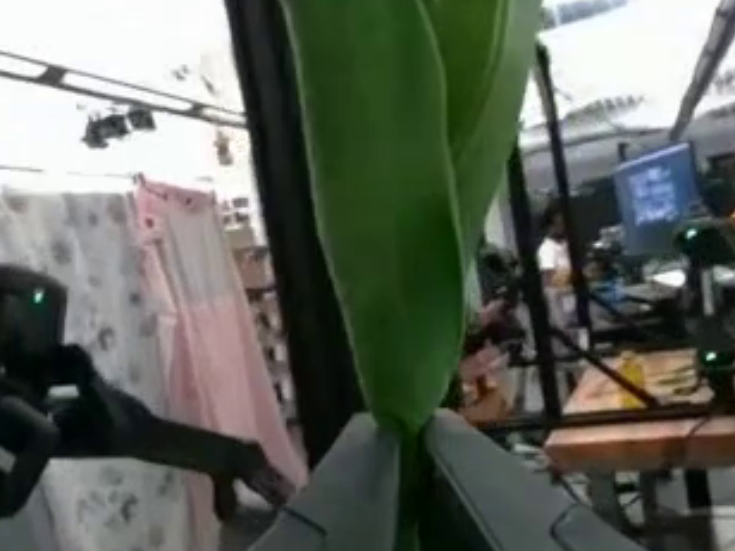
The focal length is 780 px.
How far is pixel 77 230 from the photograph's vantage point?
3.011 m

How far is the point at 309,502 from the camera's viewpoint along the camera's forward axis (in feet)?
0.246

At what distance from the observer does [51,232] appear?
2895mm

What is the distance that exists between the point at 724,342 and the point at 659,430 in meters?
0.250

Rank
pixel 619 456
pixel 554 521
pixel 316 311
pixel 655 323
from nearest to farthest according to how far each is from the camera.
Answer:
1. pixel 554 521
2. pixel 316 311
3. pixel 619 456
4. pixel 655 323

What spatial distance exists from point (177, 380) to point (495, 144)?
338.2 cm

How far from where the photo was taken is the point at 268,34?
45.3cm

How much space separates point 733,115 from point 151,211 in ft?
13.389

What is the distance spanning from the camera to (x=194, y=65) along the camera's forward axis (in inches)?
180.57

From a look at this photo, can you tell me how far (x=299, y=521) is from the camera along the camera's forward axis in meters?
0.071

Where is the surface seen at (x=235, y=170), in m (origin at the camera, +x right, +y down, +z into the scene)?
(-0.876, -0.683, 5.069)

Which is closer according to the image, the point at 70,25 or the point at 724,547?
the point at 724,547

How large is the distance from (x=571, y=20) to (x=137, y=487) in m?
3.790

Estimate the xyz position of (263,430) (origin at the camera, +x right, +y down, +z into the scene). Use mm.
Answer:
(-505, 748, 3671)

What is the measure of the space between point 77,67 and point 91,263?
4.390ft

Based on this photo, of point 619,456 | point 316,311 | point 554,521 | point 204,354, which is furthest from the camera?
point 204,354

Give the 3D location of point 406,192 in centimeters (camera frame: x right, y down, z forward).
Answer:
(0.5, -1.1, 10.1)

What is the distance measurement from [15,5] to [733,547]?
11.891 ft

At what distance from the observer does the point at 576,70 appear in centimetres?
506.1

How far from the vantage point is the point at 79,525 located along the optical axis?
107.65 inches

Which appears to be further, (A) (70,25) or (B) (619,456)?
(A) (70,25)

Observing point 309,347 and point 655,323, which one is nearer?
point 309,347

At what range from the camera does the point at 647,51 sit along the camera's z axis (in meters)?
4.958
